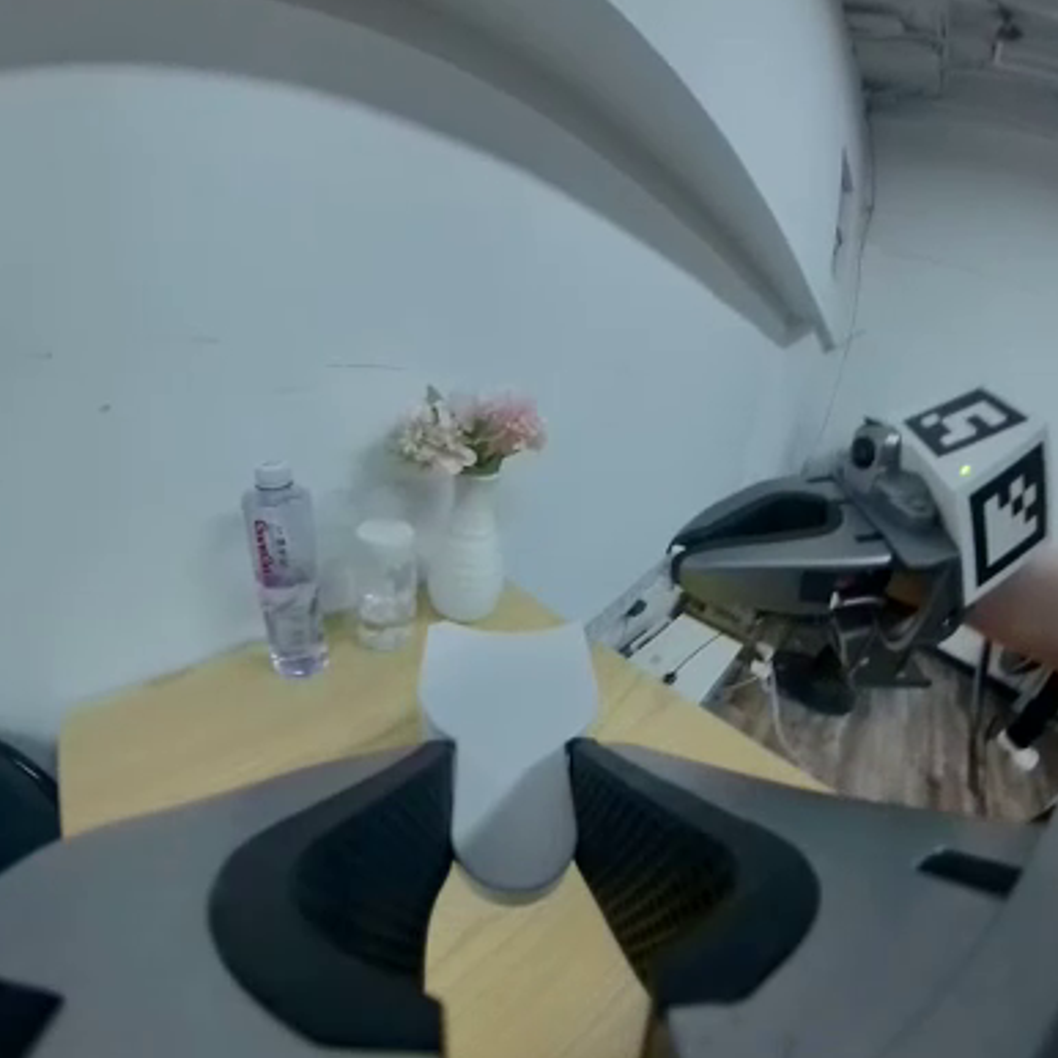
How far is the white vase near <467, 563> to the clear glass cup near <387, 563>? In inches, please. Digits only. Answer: 4.2
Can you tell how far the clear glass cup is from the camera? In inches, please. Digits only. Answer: 16.6
